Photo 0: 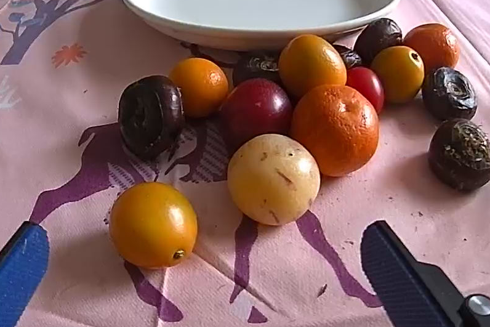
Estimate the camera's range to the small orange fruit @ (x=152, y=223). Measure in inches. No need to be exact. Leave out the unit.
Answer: 6
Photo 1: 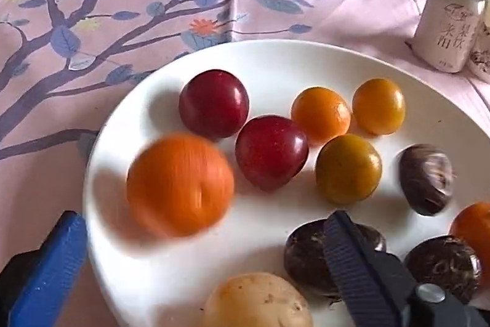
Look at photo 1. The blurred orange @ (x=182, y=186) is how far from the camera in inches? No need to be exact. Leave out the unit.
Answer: 6
